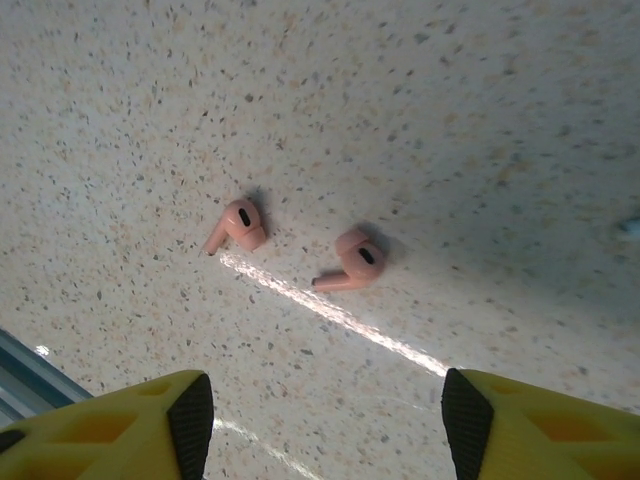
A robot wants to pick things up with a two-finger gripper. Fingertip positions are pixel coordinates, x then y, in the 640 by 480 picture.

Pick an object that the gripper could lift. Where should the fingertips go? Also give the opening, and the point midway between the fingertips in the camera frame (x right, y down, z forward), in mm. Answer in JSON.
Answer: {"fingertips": [[238, 176], [260, 270]], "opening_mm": 41, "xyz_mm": [-31, -8, 167]}

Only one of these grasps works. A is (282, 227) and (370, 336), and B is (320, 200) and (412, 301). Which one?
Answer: B

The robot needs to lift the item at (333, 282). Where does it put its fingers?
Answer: [[329, 222], [377, 299]]

